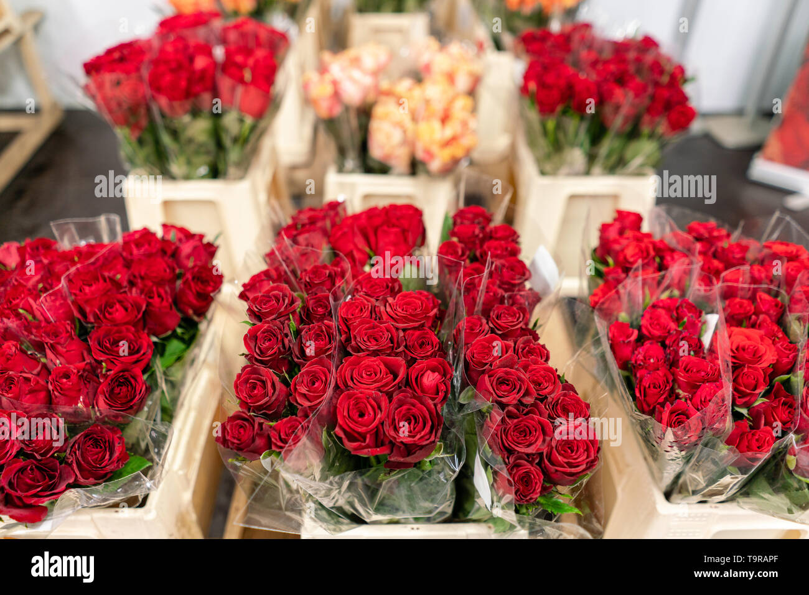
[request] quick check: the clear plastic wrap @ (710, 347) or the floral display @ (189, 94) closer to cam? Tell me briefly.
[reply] Closer: the clear plastic wrap
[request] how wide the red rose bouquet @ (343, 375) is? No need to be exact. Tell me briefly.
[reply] Around 24 cm across.
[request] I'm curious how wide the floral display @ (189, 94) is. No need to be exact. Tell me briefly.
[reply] 32 cm, roughly.
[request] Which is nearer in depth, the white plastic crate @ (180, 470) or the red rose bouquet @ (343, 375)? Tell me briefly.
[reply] The red rose bouquet, I think.
